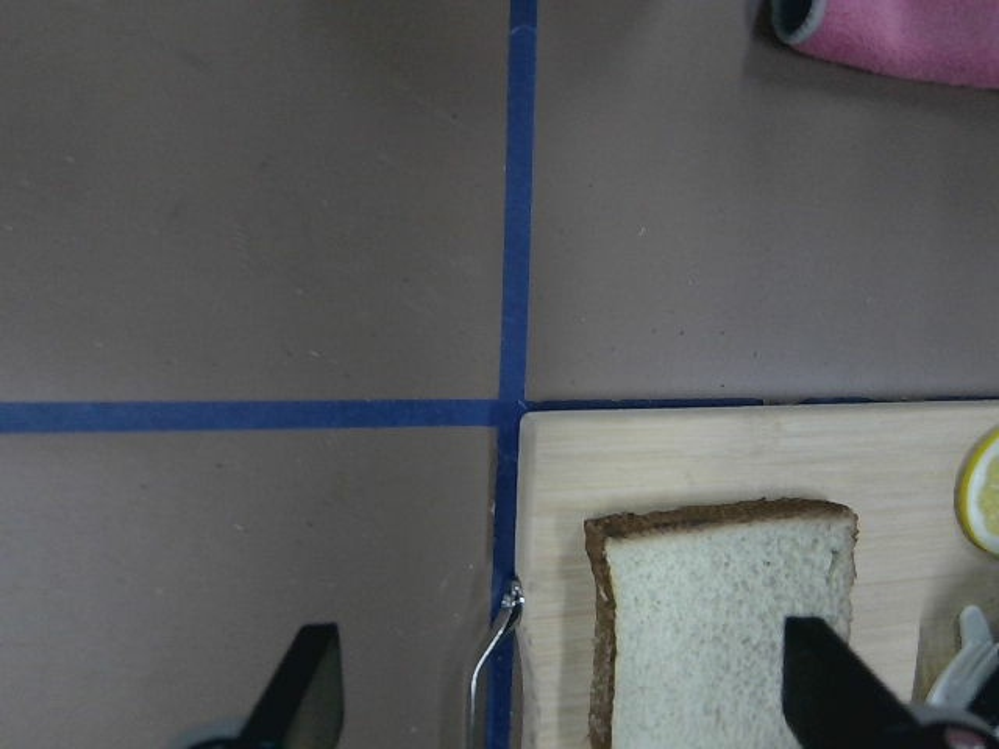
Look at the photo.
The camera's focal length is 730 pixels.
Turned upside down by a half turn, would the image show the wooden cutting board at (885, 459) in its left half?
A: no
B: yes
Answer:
B
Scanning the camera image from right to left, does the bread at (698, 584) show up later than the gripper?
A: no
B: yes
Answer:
A
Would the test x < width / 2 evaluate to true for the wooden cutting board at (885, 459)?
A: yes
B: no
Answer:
B
